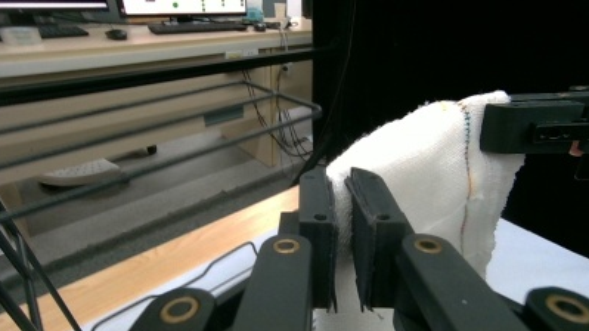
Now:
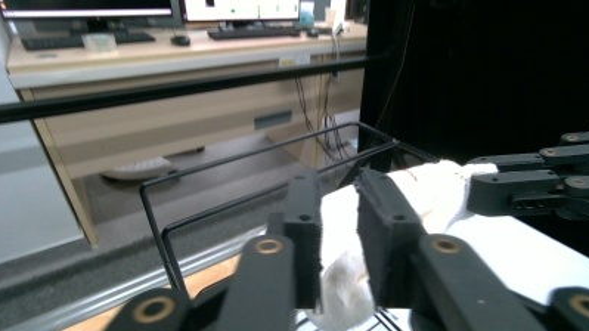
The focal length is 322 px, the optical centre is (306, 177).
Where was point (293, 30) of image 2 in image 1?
[239, 24]
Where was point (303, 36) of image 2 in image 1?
[250, 30]
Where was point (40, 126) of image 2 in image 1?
out of view
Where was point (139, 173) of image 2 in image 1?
[83, 178]
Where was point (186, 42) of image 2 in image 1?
[123, 36]
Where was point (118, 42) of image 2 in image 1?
[45, 36]
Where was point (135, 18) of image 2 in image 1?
[65, 11]
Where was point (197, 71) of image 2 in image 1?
[136, 66]
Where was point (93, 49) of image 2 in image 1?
[13, 42]
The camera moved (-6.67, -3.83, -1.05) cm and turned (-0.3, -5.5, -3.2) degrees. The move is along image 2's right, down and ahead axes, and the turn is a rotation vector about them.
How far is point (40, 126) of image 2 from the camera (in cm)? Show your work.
Match in image 1: out of view, so can't triangulate
Estimated depth ≈ 104.9 cm
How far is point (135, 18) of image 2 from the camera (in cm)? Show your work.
Match in image 1: (65, 11)
Lens distortion: small
Without the rotation = (65, 11) rotated by (0.3, 5.5, 3.2) degrees = (118, 8)
Parallax in x = 118 - 135 = -17 px
Pixels from centre = 118 - 306 = -188 px
Depth = (focal length × move right - pixels from centre × move ahead) / parallax = (322 × (-6.67) - (-188) × (-1.05)) / (-17) = (-2147.74 - 197.4) / (-17) = -2345.14 / (-17) = 137.9 cm
